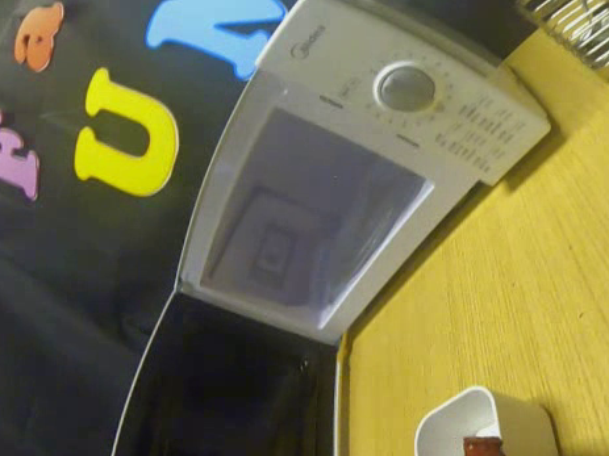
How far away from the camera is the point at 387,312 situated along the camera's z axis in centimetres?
48.7

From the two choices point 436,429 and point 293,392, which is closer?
point 436,429

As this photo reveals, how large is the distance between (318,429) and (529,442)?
1.005ft

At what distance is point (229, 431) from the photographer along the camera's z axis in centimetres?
39.0

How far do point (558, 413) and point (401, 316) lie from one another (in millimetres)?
267

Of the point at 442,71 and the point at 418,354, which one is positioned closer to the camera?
the point at 442,71

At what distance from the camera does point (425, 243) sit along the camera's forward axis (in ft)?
1.562

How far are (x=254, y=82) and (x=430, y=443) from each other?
336 mm

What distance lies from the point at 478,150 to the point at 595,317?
18.9cm

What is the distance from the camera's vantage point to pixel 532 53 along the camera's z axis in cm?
48.0

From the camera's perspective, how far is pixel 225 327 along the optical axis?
508 mm

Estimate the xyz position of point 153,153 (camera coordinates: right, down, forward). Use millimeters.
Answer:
(-361, -205, 935)

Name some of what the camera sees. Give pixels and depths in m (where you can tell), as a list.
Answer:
- wire rack [591,24]
- white dish [530,440]: 0.157 m
- microwave [372,145]: 0.373 m

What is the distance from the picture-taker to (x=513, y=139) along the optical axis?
31.0 cm

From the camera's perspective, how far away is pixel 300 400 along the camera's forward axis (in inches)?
17.69

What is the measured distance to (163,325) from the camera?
47.8 cm

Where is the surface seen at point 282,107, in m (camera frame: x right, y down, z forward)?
(-0.028, -0.119, 0.365)

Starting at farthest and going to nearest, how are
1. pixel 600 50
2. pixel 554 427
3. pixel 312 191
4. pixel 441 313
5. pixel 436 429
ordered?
1. pixel 312 191
2. pixel 441 313
3. pixel 600 50
4. pixel 436 429
5. pixel 554 427
